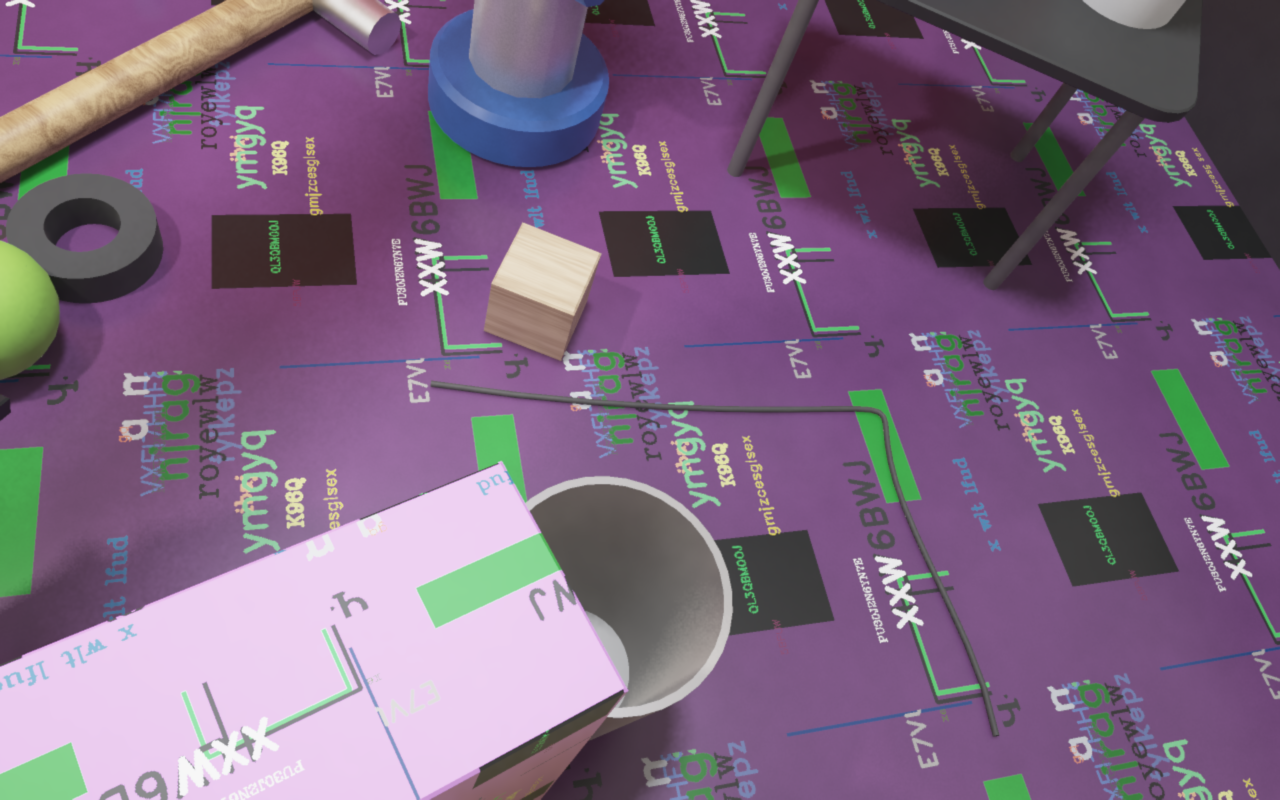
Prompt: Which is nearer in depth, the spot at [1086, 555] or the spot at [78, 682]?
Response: spot at [78, 682]

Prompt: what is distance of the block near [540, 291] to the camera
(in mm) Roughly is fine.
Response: 475

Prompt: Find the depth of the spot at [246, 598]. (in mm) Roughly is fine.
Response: 205

